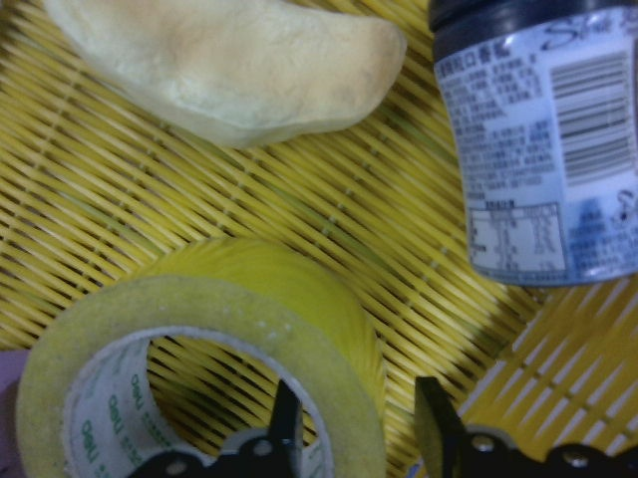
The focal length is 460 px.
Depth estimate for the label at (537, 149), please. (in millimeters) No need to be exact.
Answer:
108
